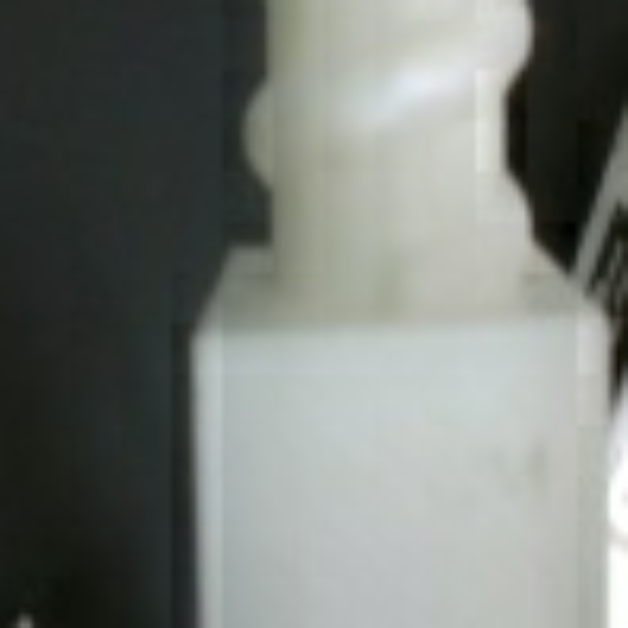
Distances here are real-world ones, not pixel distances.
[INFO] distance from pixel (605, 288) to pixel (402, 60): 8.9 centimeters.
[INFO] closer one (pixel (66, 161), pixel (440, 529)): Pixel (440, 529).
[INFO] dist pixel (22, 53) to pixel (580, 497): 11.2 centimeters.
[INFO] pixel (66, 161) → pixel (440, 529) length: 10.4 centimeters.
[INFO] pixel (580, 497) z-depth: 7.5 centimeters.
